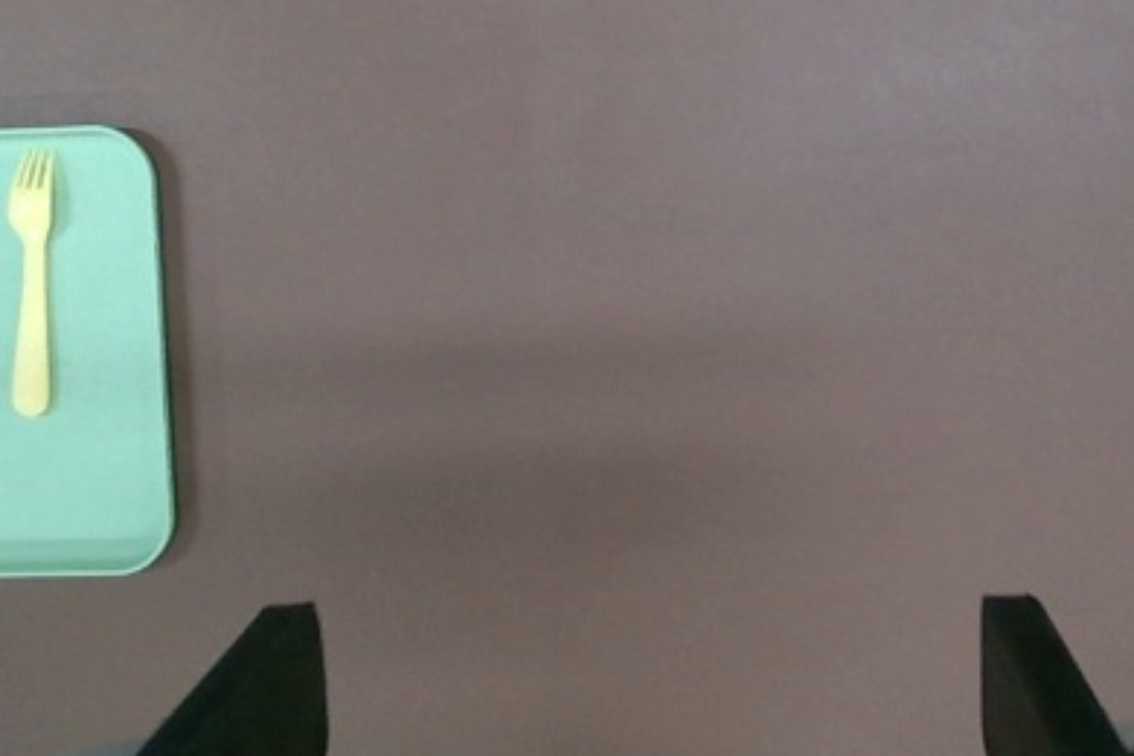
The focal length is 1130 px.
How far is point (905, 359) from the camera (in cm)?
64.3
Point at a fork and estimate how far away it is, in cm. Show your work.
Position in the image: (33, 190)
Edges: (24, 414), (31, 152)
Span in pixels = √((31 - 24)² + (414 - 152)²) = 262 px
True span ≈ 15.7 cm
Depth = focal length · true span / span in pixels = 1130 · 15.7 / 262 = 67.7 cm
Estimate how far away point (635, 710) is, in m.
0.662
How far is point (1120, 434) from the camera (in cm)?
63.8
